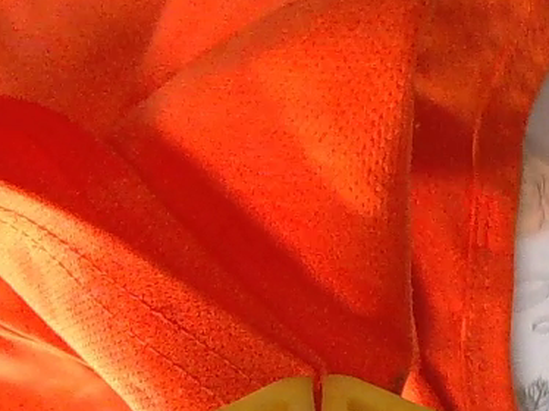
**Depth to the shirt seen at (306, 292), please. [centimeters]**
~12.1 cm

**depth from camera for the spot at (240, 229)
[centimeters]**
~13.4 cm

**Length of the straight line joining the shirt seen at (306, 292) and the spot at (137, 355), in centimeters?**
~3.7 cm

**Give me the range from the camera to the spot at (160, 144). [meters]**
~0.152 m

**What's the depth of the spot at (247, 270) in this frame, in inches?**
~5.1 in

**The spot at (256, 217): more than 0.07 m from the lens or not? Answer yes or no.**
Yes

